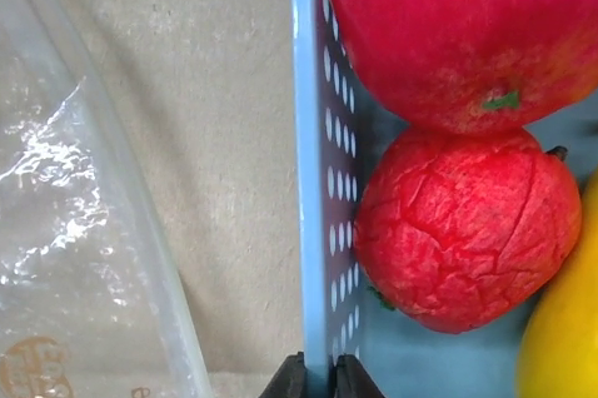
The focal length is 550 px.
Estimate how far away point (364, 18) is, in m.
0.118
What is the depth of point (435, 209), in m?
0.148
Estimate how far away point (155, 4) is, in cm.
21.3
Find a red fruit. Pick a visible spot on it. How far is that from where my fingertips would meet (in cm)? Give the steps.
Where the fingertips would meet: at (322, 375), depth ≈ 14.8 cm
Red fruit: at (472, 222), depth ≈ 14.6 cm
Forward = object depth - fingertip depth = 14.6 - 14.8 = -0.2 cm
Right of the fingertips ≈ 4.0 cm
Down from the fingertips ≈ -4.1 cm
Distance = √(forward² + right² + down²) = √((-0.2)² + 4.0² + (-4.1)²) = 5.7 cm
